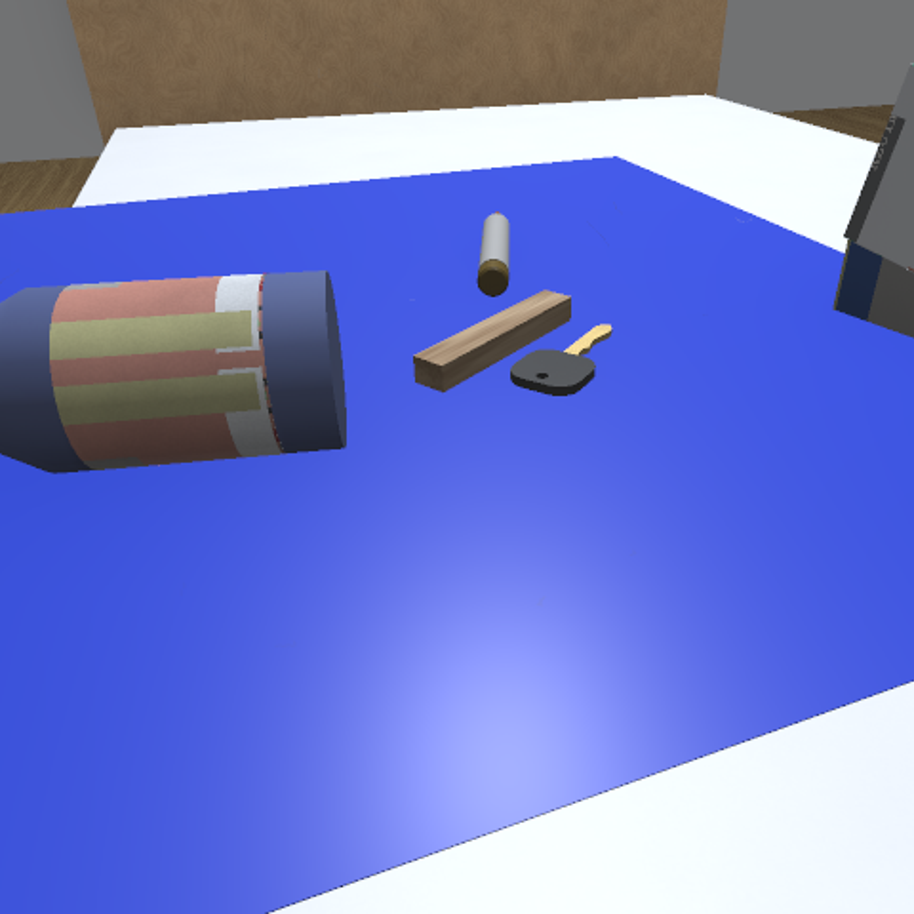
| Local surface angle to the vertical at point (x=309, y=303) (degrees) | 62 |
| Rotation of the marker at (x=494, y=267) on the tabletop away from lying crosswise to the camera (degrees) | 87 |
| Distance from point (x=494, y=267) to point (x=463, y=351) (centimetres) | 7.1 |
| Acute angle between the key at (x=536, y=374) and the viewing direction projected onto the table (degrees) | 36 |
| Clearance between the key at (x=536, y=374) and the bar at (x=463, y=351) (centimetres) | 0.8 |
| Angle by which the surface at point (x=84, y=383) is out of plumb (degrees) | 22 |
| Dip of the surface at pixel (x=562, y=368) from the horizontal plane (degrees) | 0 |
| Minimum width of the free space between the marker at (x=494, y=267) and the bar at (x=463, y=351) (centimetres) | 2.2 |
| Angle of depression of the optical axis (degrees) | 32 |
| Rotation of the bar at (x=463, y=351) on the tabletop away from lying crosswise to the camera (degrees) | 50 |
